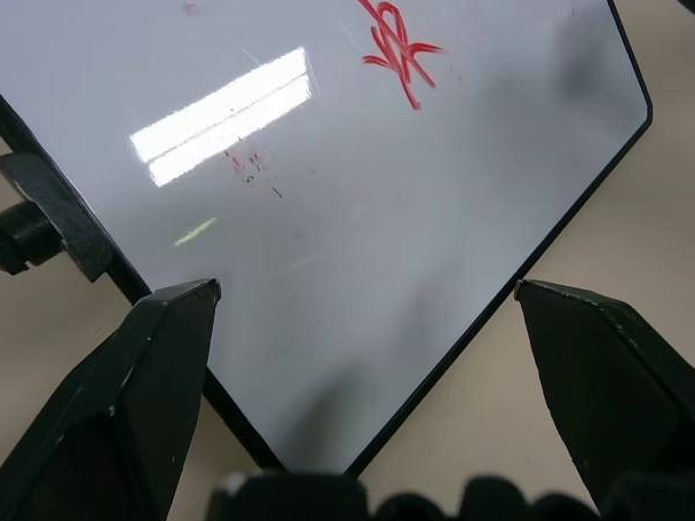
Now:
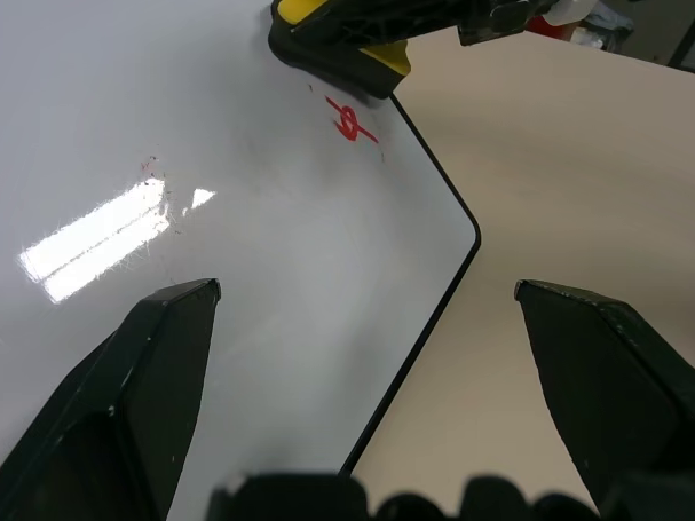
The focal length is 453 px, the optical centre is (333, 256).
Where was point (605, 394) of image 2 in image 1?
on the gripper
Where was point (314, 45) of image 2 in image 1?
out of view
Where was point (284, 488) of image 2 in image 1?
on the gripper
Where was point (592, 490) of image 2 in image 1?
on the gripper
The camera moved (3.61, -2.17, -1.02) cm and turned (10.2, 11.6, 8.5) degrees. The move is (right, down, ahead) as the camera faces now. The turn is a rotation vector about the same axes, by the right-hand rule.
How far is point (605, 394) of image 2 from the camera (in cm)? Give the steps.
Match in image 1: it moves with the camera, so can't triangulate
Estimated depth ≈ 7.3 cm
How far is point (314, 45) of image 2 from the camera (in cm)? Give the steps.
Match in image 1: out of view, so can't triangulate
Estimated depth ≈ 19.1 cm
